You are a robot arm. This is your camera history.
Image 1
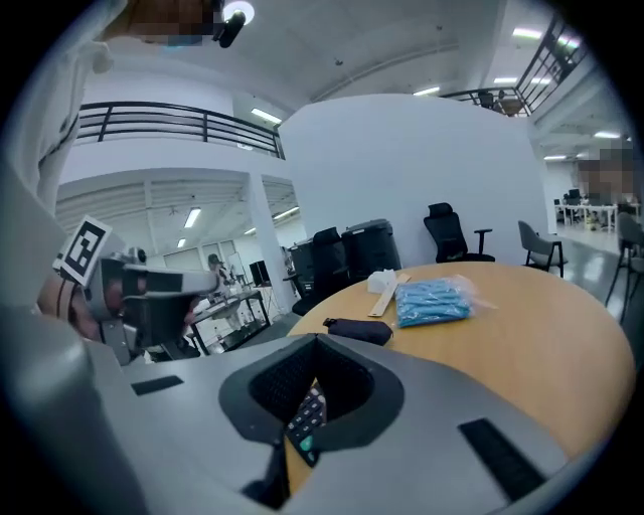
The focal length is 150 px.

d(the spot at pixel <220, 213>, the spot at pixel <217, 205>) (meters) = 0.46
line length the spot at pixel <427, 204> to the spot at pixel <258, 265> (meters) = 2.94
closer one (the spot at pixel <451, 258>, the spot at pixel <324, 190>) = spot at pixel <451, 258>
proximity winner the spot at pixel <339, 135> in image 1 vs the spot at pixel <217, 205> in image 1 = spot at pixel <339, 135> in image 1
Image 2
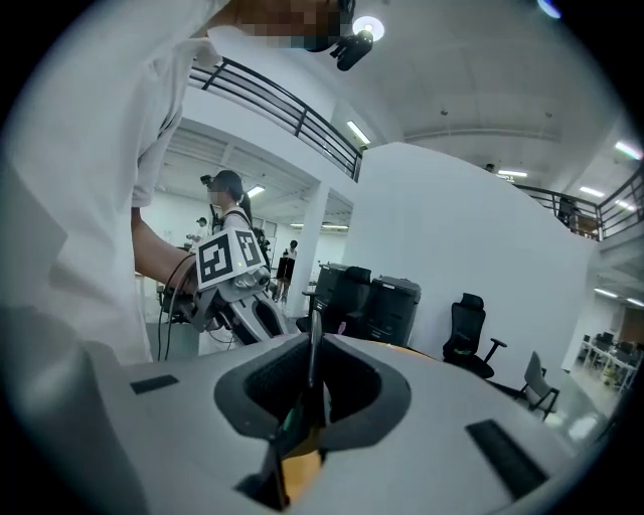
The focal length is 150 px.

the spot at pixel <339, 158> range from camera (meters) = 2.68
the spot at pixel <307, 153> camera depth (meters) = 2.00
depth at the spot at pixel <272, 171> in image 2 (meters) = 2.61
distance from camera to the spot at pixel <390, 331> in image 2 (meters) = 1.44
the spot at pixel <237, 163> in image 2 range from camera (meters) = 2.33
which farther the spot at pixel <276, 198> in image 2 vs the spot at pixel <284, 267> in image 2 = spot at pixel <276, 198> in image 2
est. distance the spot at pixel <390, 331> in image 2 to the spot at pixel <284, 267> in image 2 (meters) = 2.26
